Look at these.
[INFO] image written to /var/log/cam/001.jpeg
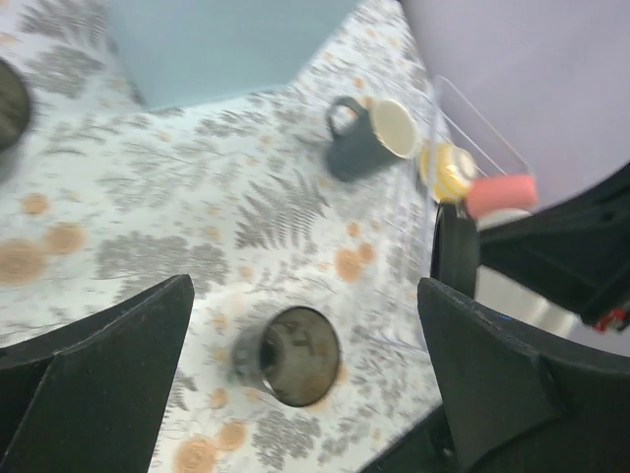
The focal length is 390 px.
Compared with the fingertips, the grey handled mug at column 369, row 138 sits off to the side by 8 centimeters right.
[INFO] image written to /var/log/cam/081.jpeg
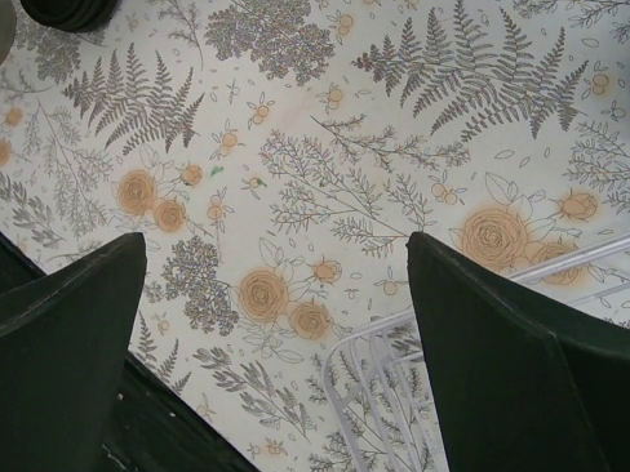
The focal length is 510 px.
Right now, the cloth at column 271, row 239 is 25 centimeters from the gripper tips.
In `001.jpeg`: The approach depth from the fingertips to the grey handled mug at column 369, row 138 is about 31 centimeters.
